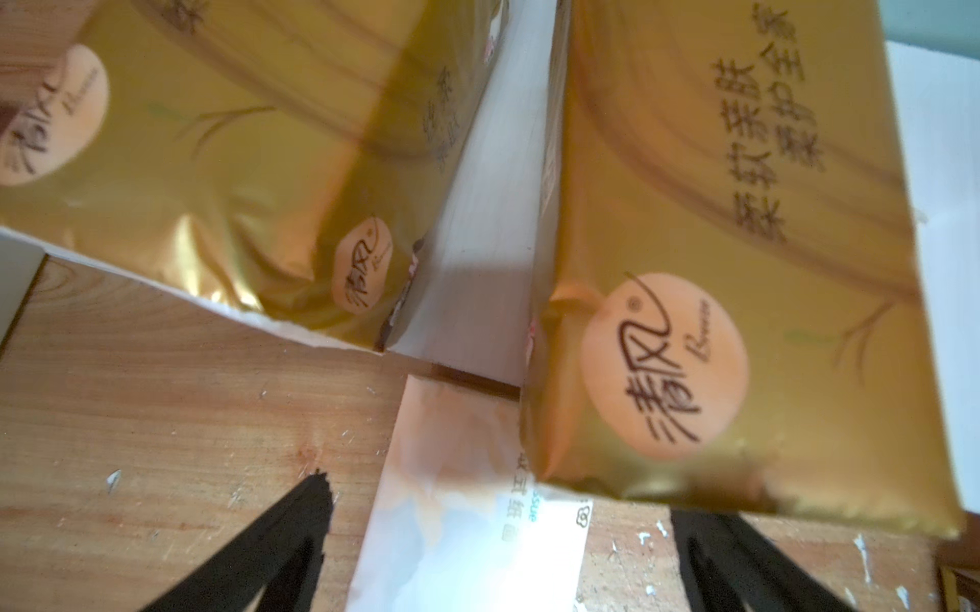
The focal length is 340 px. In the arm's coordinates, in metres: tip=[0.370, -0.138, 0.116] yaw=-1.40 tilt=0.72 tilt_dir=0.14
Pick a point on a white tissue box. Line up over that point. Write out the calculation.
White tissue box: at (466, 529)
Going straight down, the gripper lands at: (493, 457)
Gap right in the picture ≈ -0.010 m
Gap up in the picture ≈ -0.025 m
Picture right, in the arm's axes = (cos(yaw), sin(yaw)) = (cos(-1.40), sin(-1.40)) = (0.170, -0.985)
Picture up, in the arm's axes = (-sin(yaw), cos(yaw)) = (0.985, 0.170)
Move = gap right × picture right + gap up × picture up = -0.010 × (0.170, -0.985) + (-0.025) × (0.985, 0.170) = (-0.026, 0.006) m
New position = tip + move = (0.370, -0.138) + (-0.026, 0.006) = (0.344, -0.132) m
Distance to move = √((-0.026)² + 0.006²) = 0.027 m
Lined up to begin with (within 0.02 m)? 0.027 ≥ 0.02, so no
